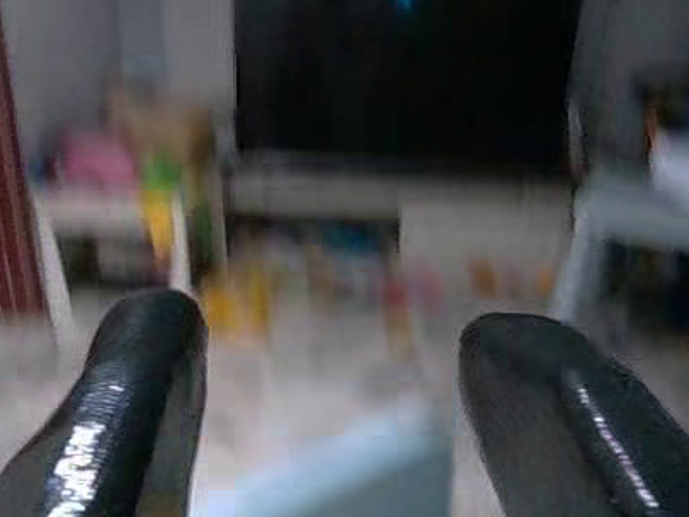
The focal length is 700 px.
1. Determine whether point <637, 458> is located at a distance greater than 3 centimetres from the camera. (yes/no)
yes
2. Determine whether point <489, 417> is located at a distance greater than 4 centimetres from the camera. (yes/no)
yes
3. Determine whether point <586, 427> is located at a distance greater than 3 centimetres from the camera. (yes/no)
yes
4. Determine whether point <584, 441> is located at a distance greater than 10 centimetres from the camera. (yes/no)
no
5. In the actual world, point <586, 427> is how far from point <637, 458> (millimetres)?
Close to 6 millimetres.
